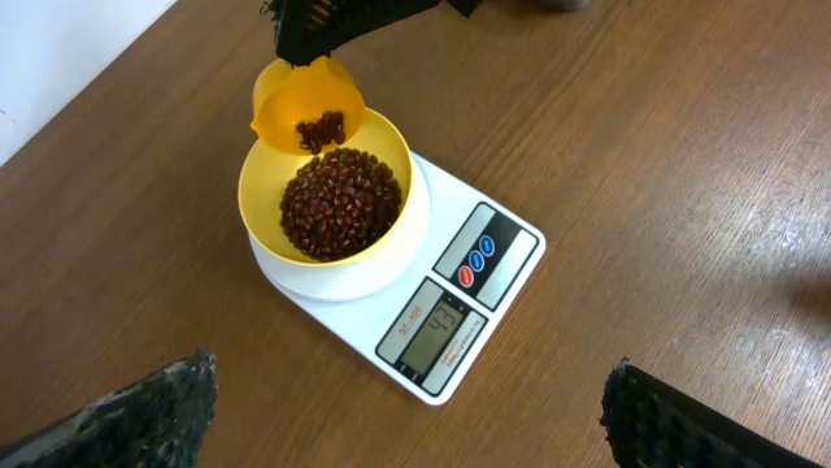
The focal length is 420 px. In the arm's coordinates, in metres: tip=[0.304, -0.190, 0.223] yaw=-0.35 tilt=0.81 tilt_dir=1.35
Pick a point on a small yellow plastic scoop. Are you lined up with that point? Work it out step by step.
Small yellow plastic scoop: at (309, 111)
Spot straight below the gripper: (454, 387)
Error right in the image ≈ -0.075 m
Error up in the image ≈ 0.149 m
Image right, in the arm's axes = (cos(yaw), sin(yaw)) = (cos(-0.35), sin(-0.35)) = (0.939, -0.343)
Image up, in the arm's axes = (-sin(yaw), cos(yaw)) = (0.343, 0.939)
Move = error right × image right + error up × image up = -0.075 × (0.939, -0.343) + 0.149 × (0.343, 0.939) = (-0.019, 0.166) m
Goal = tip + move = (0.304, -0.190) + (-0.019, 0.166) = (0.285, -0.024) m
Length of the move = √((-0.019)² + 0.166²) = 0.167 m
Lined up (within 0.02 m)? 0.167 ≥ 0.02, so no
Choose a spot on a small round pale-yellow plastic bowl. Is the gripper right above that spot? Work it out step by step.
Small round pale-yellow plastic bowl: at (340, 208)
Spot straight below the gripper: (454, 387)
Error right in the image ≈ -0.078 m
Error up in the image ≈ 0.123 m
Image right, in the arm's axes = (cos(yaw), sin(yaw)) = (cos(-0.35), sin(-0.35)) = (0.939, -0.343)
Image up, in the arm's axes = (-sin(yaw), cos(yaw)) = (0.343, 0.939)
Move = error right × image right + error up × image up = -0.078 × (0.939, -0.343) + 0.123 × (0.343, 0.939) = (-0.031, 0.142) m
Goal = tip + move = (0.304, -0.190) + (-0.031, 0.142) = (0.273, -0.048) m
Length of the move = √((-0.031)² + 0.142²) = 0.145 m
Lined up (within 0.02 m)? 0.145 ≥ 0.02, so no
